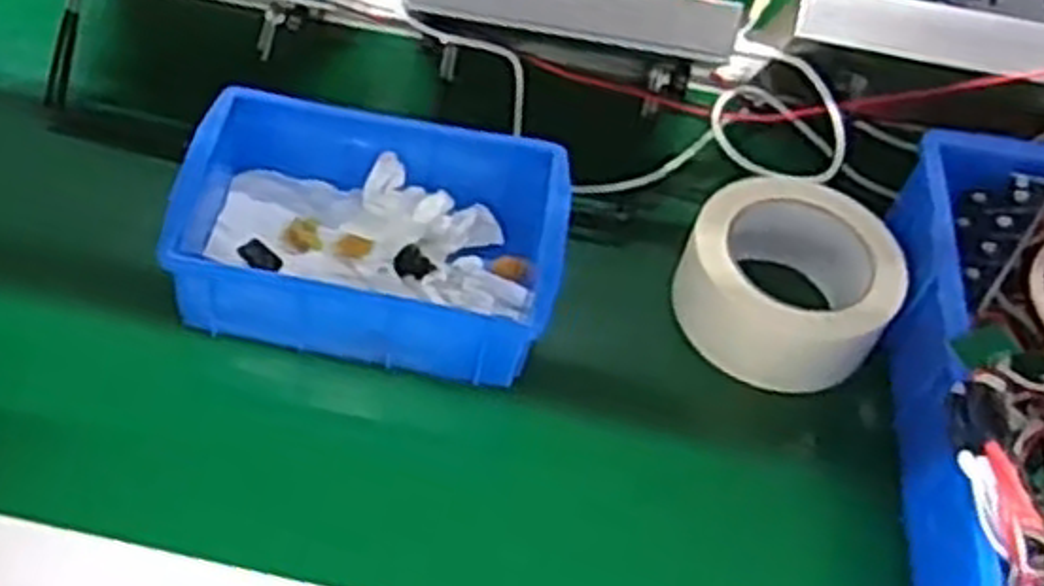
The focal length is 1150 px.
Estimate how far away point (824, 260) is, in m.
0.602
